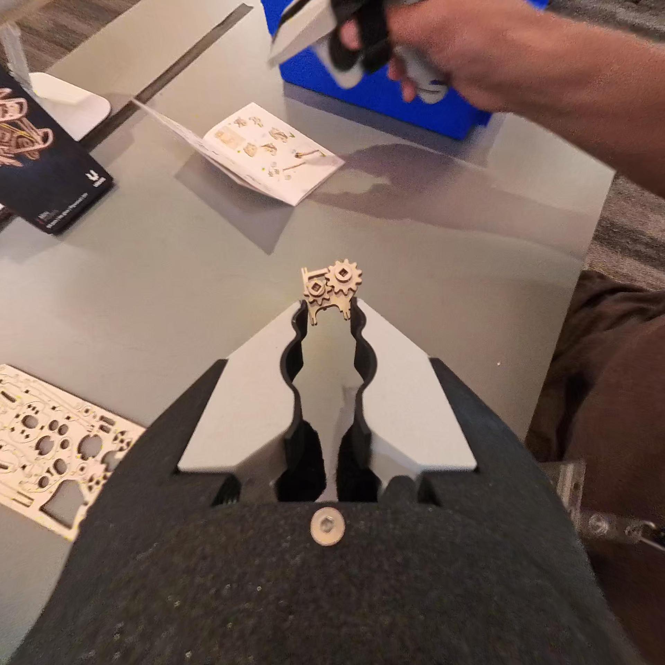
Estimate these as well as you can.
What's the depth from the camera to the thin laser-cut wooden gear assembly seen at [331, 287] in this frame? 14.7 centimeters
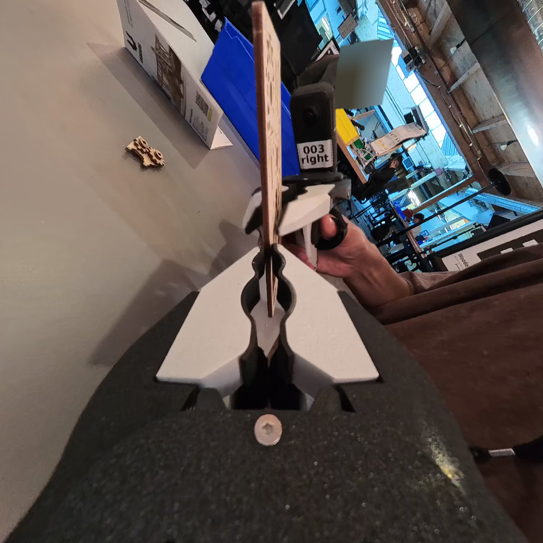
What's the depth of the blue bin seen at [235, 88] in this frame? 43.9 centimeters
